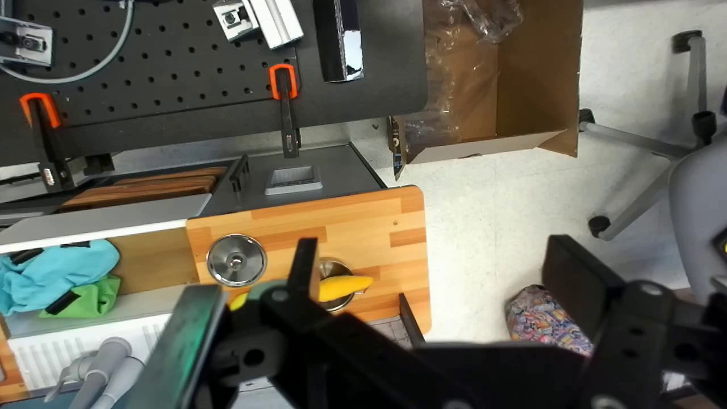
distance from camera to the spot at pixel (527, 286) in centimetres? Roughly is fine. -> 148 cm.
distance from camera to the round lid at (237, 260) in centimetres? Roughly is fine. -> 70 cm.
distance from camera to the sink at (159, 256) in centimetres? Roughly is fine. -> 78 cm.
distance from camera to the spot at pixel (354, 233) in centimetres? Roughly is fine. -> 72 cm.
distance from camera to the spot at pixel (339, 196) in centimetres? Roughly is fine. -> 71 cm.
